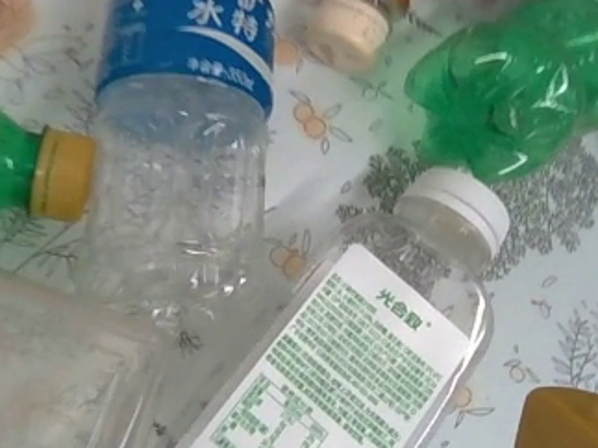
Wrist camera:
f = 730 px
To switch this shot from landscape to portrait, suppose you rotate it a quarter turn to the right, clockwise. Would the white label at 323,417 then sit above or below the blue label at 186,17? below
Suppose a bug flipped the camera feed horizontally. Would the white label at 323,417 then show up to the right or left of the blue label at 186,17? left
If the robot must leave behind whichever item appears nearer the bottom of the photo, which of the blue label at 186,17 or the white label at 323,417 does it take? the blue label
